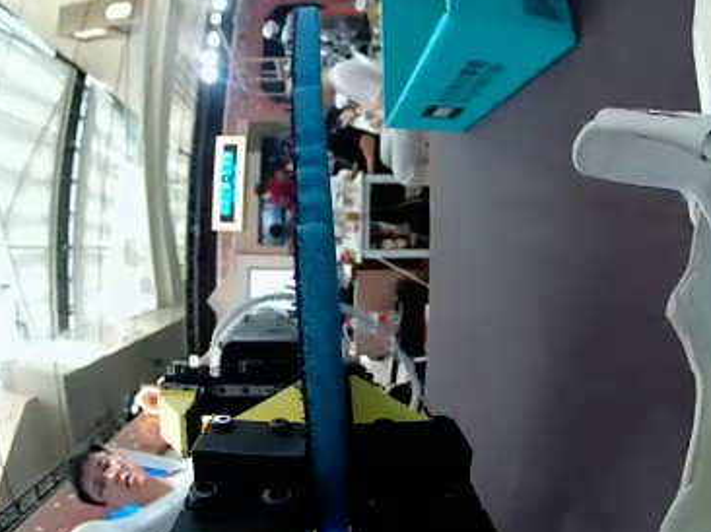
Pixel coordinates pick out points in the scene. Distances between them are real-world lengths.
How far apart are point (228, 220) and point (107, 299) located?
244.0 cm

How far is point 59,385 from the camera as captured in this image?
4117 mm

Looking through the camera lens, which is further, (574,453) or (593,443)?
(574,453)

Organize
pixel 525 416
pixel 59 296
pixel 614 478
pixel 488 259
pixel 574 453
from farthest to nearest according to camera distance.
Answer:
pixel 59 296 → pixel 488 259 → pixel 525 416 → pixel 574 453 → pixel 614 478

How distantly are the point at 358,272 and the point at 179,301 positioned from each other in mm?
5016

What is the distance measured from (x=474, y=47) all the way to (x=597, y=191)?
18.6cm

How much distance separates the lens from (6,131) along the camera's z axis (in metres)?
3.71

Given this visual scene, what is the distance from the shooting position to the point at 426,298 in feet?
8.69

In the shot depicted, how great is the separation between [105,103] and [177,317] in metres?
3.79

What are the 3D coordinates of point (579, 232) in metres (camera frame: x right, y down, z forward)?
(0.221, -0.029, 0.358)

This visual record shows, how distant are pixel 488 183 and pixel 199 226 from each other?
21.908 feet

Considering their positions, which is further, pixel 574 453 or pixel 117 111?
pixel 117 111

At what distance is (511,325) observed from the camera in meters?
0.51

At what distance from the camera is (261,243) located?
6.61 m

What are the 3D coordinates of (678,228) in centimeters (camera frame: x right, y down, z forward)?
(23.3, -2.1, 22.6)

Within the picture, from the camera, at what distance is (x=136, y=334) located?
580.3 centimetres

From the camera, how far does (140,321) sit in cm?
609.8

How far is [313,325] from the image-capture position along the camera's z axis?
8.0cm

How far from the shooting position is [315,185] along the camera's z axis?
8.4cm

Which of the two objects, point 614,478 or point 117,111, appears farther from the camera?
point 117,111

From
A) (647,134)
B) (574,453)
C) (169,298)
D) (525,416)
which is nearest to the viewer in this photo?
(647,134)

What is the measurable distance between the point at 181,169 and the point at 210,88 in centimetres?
144.2

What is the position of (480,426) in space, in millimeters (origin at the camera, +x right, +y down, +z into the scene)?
(197, 253, 587)
